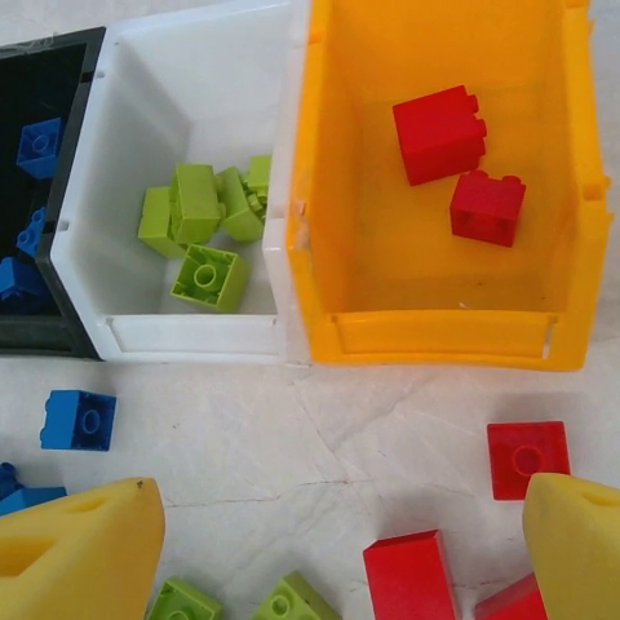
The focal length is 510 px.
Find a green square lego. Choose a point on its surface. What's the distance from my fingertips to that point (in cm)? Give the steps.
Where the fingertips would meet: at (341, 503), depth ≈ 9.3 cm
Green square lego: at (212, 280), depth ≈ 27.8 cm
Ahead = object depth − fingertip depth = 27.8 − 9.3 = 18.5 cm
Right of the fingertips ≈ -6.8 cm
Down from the fingertips ≈ -5.2 cm
Distance = √(ahead² + right² + down²) = √(18.5² + (-6.8)² + (-5.2)²) = 20.4 cm
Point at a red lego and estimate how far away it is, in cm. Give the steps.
Position in the image: (441, 134)
Edges: (400, 146), (483, 122)
Span in the image = √((483 − 400)² + (146 − 122)²) = 86 px
Physical span ≈ 4.3 cm
Distance = focal length × physical span ÷ span in the image = 510 × 4.3 ÷ 86 = 25.5 cm
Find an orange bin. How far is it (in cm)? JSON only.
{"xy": [393, 289], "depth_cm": 27.2}
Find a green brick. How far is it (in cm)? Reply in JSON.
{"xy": [295, 601], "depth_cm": 22.6}
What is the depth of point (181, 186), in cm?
26.1
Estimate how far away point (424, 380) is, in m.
0.257
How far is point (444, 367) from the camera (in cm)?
25.6
